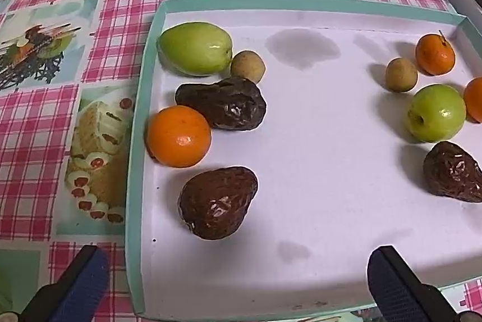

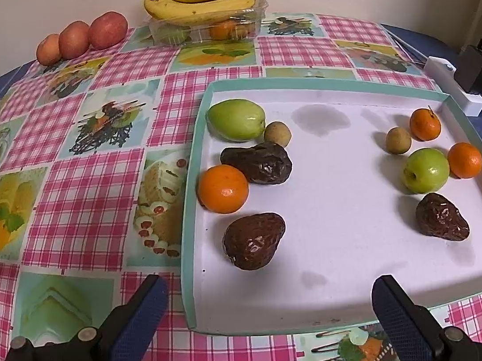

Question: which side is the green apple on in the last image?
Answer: right

